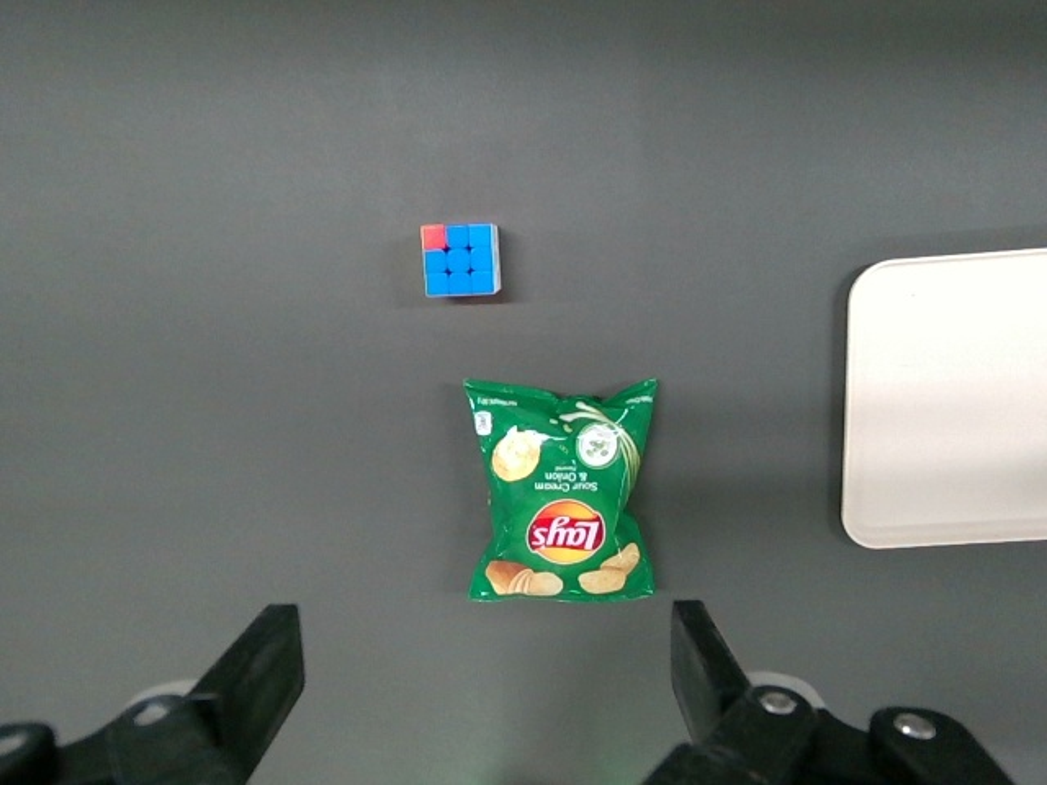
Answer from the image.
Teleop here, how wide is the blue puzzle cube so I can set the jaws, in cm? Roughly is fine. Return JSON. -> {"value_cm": 6}
